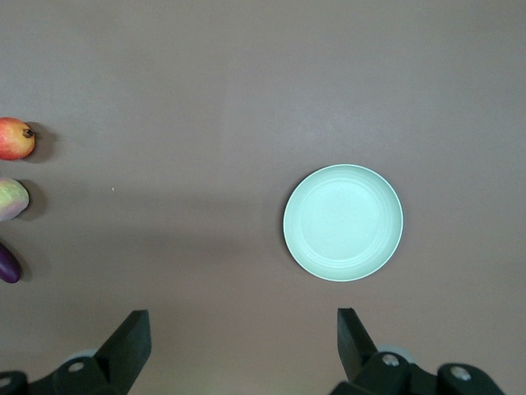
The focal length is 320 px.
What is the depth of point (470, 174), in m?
0.605
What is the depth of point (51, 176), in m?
0.621
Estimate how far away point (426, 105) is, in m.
0.590
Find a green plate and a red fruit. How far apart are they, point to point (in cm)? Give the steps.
Green plate: at (343, 217), depth ≈ 61.8 cm
Red fruit: at (17, 136), depth ≈ 56.3 cm
Difference in the image plane ≈ 61.4 cm
Depth difference = 61.8 − 56.3 = 5.5 cm
Straight-line distance = √(difference in the image plane² + depth difference²) = √(61.4² + 5.5²) = 61.6 cm
